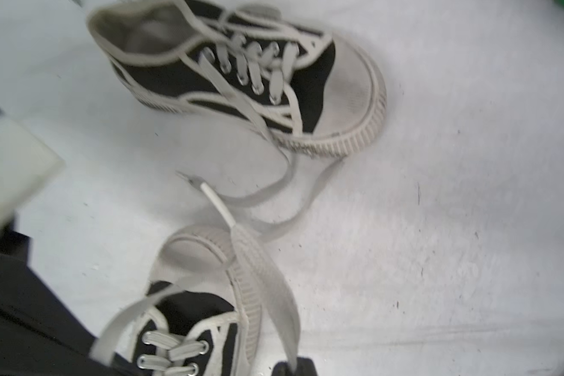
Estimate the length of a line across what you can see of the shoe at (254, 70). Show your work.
True span: about 23.0 cm
Edge pixels: (88, 18), (384, 111)
Apparent span = sqrt((384 - 88)^2 + (111 - 18)^2) = 310 px
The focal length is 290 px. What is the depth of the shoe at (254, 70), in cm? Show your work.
Distance from the camera = focal length * true span / apparent span = 290 * 23.0 / 310 = 21.5 cm
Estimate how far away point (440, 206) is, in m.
0.24
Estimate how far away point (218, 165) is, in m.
0.27
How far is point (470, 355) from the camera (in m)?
0.22
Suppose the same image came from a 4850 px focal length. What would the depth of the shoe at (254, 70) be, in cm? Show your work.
Distance from the camera = focal length * true span / apparent span = 4850 * 23.0 / 310 = 359.8 cm
